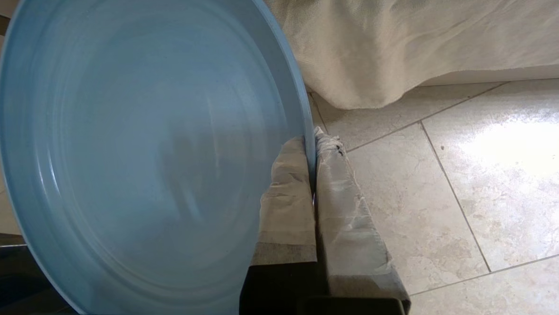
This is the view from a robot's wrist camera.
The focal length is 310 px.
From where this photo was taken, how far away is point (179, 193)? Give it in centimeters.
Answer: 17.9 centimeters
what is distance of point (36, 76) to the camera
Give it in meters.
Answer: 0.170 meters
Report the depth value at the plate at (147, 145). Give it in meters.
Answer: 0.178 meters
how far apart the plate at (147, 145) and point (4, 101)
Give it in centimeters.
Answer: 7.7 centimeters
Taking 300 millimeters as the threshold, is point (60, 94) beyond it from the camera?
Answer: no
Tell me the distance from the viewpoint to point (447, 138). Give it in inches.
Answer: 23.5 inches
